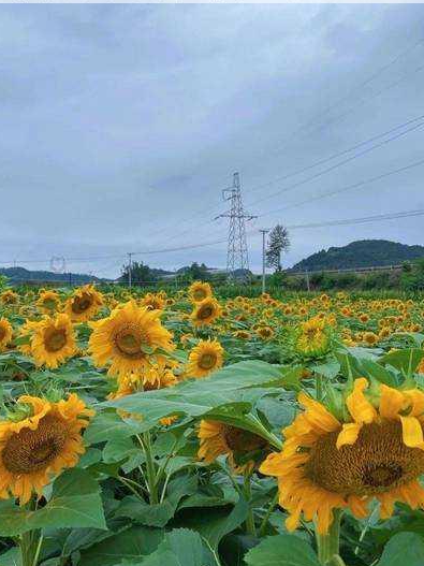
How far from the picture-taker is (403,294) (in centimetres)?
2297

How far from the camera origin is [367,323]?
398 inches

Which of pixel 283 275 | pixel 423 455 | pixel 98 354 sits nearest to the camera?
pixel 423 455

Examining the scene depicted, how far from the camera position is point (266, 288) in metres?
27.9

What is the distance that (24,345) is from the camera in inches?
149

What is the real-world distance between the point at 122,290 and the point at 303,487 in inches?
377

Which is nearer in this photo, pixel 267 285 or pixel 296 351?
pixel 296 351

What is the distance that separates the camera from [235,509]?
4.27 feet

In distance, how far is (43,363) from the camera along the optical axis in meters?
3.43

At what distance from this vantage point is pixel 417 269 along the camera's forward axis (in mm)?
32904

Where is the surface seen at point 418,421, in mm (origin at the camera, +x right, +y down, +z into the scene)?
(307, 207, 903)

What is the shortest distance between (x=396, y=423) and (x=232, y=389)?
1.09 feet

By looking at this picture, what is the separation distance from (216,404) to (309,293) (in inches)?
981

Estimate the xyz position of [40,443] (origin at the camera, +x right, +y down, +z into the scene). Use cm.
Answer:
(-38, 35, 132)

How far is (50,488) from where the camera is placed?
4.98 feet

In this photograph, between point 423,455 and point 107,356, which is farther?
point 107,356

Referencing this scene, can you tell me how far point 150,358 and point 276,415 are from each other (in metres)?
0.72

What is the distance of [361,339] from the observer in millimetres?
6816

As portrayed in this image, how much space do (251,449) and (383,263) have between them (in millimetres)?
66780

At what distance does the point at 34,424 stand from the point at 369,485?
72cm

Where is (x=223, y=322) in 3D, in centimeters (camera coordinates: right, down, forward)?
(14, 48, 726)

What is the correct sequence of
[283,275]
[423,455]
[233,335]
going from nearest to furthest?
[423,455] → [233,335] → [283,275]

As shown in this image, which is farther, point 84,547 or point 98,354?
point 98,354
